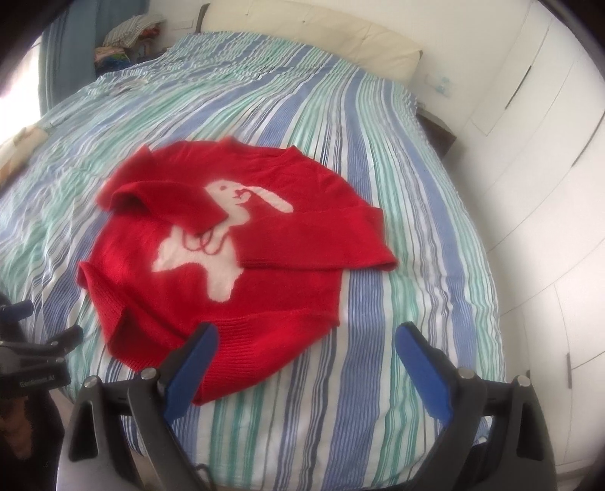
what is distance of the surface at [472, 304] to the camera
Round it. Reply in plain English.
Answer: From where the picture was taken, the surface at [472, 304] is about 34 centimetres away.
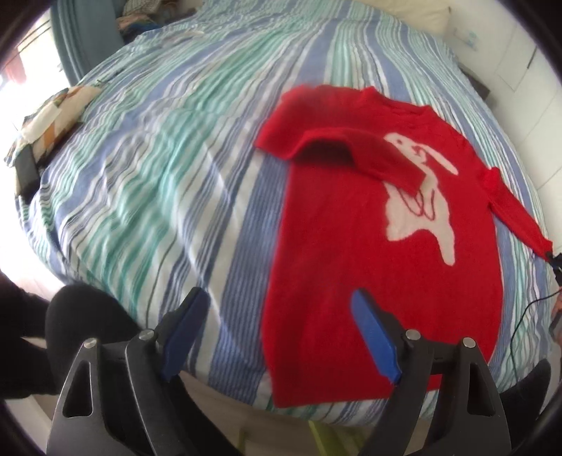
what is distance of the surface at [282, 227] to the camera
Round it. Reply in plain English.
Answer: From where the picture was taken, the surface at [282, 227] is about 21 centimetres away.
